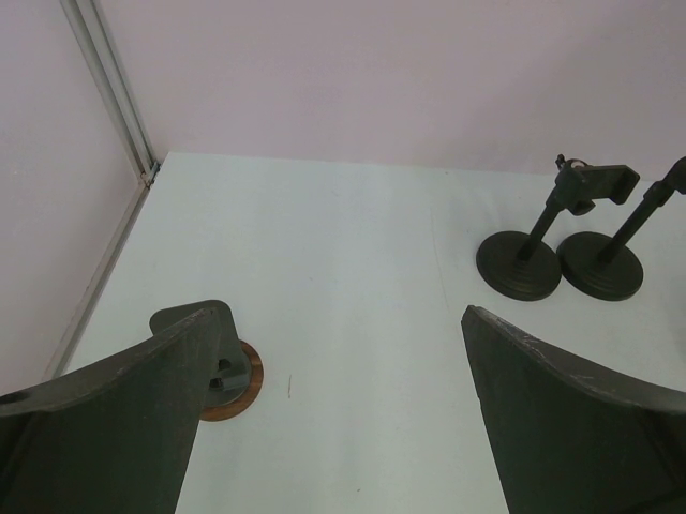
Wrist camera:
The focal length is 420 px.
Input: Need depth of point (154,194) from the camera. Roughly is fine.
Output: 619 mm
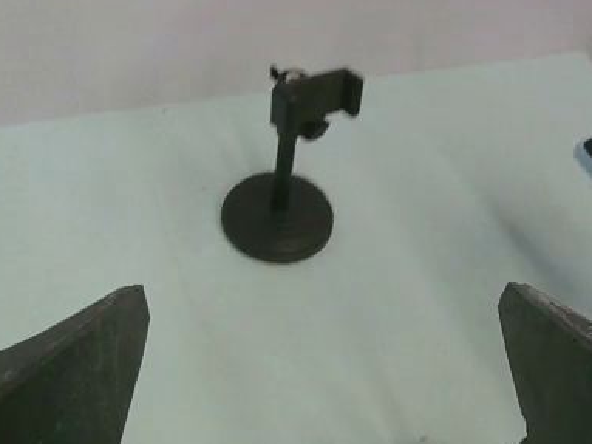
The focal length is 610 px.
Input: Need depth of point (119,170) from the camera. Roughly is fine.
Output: 638 mm
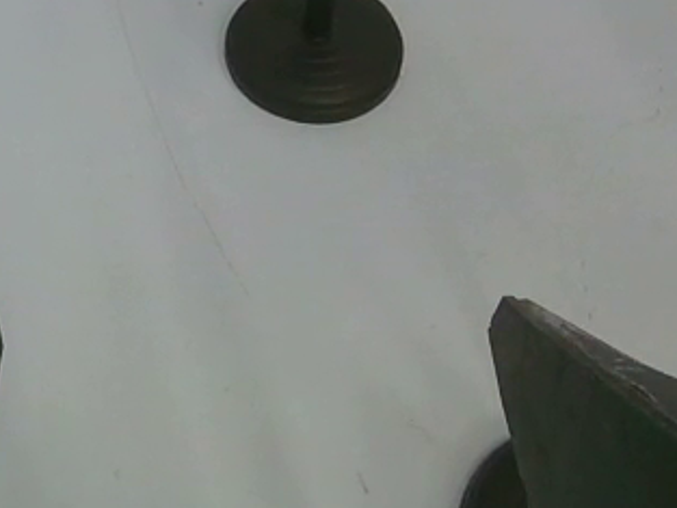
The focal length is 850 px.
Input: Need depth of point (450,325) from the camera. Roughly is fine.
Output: 459 mm
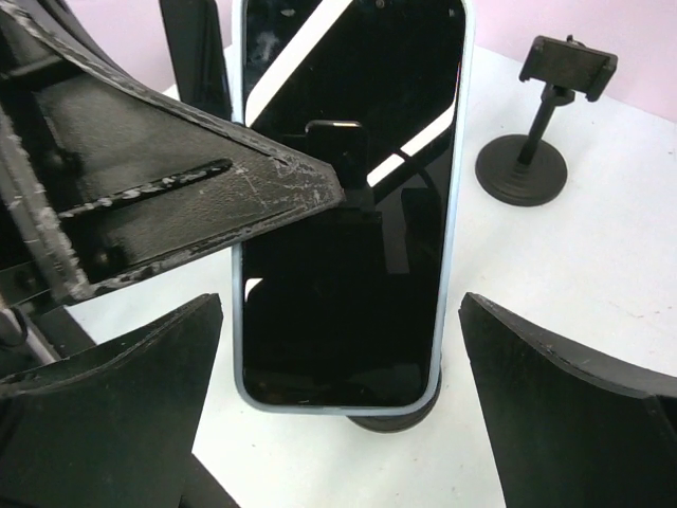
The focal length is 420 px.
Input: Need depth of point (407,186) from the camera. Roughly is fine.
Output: 137 mm
